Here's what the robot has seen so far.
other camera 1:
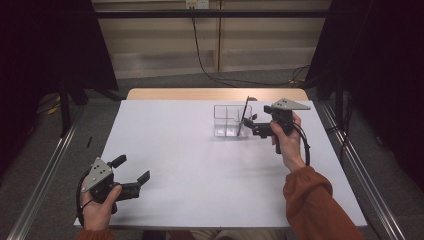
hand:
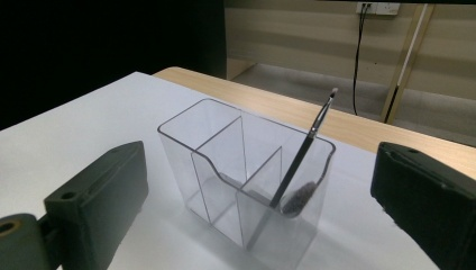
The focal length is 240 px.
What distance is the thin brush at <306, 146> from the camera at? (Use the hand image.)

Around 6.8 in

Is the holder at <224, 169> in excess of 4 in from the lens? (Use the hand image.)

Yes

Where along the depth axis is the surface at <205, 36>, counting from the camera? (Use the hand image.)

Around 45.8 in

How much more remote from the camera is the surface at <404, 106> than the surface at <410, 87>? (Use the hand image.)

Around 9.3 in

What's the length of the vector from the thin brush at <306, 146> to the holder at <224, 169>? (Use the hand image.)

Around 3.3 in

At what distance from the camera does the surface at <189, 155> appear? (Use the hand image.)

Around 7.1 in

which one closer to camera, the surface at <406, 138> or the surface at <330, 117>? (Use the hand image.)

The surface at <406, 138>

